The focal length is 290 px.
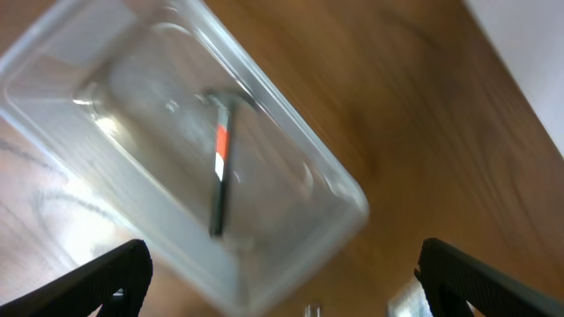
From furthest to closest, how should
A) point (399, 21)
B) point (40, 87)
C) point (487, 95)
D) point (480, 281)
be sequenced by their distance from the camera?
point (487, 95)
point (399, 21)
point (40, 87)
point (480, 281)

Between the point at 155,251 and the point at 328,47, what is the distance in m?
0.34

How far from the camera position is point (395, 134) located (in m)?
0.40

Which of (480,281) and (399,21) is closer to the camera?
(480,281)

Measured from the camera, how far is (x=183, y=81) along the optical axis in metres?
0.34

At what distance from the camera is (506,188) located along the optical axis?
444 mm

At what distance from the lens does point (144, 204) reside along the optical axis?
35.5cm

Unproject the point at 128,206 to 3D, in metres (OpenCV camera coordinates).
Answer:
(-0.187, 0.061, 0.352)

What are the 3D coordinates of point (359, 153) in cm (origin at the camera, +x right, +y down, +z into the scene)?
(11.0, -0.5, 39.4)

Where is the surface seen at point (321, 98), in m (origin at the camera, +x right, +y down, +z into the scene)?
(0.054, -0.077, 0.373)

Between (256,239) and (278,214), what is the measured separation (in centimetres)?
4.6

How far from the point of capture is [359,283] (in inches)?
16.71

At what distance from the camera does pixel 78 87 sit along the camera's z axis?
324 millimetres

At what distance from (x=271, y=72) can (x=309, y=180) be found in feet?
0.49

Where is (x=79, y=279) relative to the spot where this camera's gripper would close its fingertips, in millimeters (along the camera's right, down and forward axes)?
(-46, -7, -30)

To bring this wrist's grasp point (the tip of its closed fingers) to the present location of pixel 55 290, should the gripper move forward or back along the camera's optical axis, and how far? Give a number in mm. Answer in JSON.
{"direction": "back", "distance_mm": 34}

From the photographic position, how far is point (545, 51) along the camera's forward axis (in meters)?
0.35

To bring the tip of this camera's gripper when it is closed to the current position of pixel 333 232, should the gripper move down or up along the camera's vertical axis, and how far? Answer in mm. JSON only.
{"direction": "down", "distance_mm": 44}

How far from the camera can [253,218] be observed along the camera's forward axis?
1.253 ft

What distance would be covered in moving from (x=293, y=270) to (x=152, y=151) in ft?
0.71

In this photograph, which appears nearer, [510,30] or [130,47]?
[130,47]

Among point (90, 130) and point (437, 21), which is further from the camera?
point (437, 21)

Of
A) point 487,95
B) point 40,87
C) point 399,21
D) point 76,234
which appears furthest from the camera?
point 487,95

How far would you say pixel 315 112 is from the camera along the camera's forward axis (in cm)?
37.4

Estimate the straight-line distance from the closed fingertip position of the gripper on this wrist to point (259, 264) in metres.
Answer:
0.32

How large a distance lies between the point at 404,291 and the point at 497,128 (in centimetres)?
28.6

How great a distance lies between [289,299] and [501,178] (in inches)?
14.73
